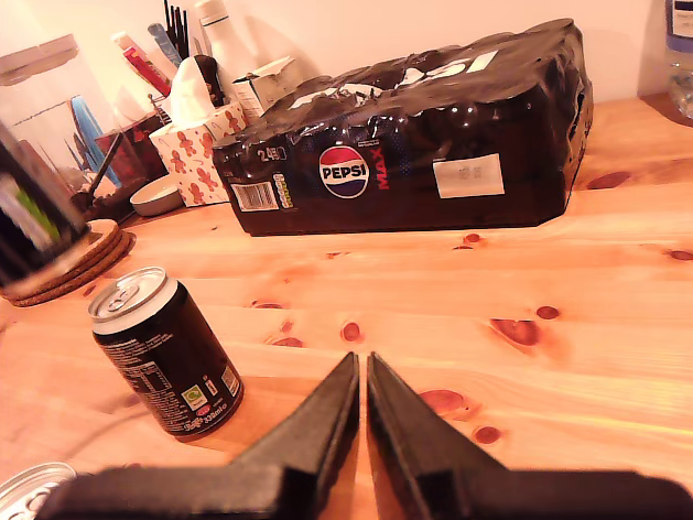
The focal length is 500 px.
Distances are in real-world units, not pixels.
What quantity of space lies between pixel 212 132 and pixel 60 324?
324 mm

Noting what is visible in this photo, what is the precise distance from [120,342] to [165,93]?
0.61 m

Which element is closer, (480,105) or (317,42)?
(480,105)

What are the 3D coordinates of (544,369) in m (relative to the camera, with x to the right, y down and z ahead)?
(0.125, 0.069, 0.312)

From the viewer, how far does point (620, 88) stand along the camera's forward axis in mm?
625

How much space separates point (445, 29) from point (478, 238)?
1.172 ft

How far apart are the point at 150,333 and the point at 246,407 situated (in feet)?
0.33

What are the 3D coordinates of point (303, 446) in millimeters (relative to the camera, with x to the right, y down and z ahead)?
(-7, 31, 84)

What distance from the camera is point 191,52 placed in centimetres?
84.8

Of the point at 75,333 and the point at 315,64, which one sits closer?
the point at 75,333

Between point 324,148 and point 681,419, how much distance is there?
379 millimetres

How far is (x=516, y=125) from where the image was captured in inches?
16.05

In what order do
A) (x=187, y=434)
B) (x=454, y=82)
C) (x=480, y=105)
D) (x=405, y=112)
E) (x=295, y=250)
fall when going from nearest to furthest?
(x=187, y=434) < (x=480, y=105) < (x=405, y=112) < (x=454, y=82) < (x=295, y=250)

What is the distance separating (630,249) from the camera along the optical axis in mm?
381

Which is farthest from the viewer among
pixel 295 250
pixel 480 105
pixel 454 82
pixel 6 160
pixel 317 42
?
pixel 317 42

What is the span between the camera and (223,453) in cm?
34.4

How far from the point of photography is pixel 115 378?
0.47m

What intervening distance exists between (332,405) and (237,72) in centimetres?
78.5

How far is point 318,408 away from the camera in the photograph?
9.8 centimetres

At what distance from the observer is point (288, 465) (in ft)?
0.26

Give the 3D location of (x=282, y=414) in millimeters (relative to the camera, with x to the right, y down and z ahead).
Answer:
(-46, 110, 356)

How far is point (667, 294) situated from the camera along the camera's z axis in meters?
0.33

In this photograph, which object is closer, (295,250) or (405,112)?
(405,112)
